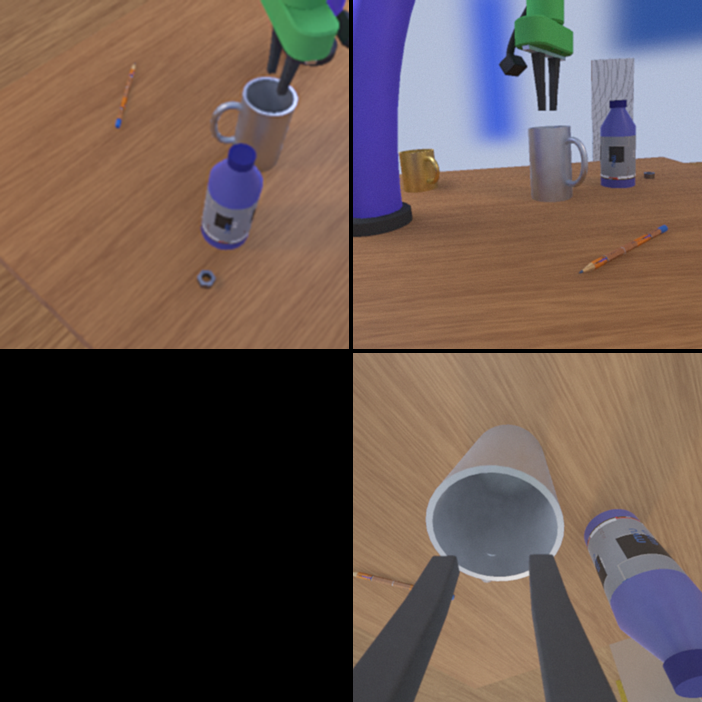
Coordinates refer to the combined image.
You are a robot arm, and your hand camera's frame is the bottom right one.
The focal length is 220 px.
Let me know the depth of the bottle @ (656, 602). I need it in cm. Depth: 14.3 centimetres.
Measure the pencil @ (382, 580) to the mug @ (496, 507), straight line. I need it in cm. roughly 20.1 centimetres
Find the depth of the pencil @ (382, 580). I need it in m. 0.278 metres or so.
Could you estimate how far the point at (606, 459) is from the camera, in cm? Approximately 20.5 centimetres.
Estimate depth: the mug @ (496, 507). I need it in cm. Its depth is about 19.6 centimetres.
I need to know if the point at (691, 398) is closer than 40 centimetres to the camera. yes
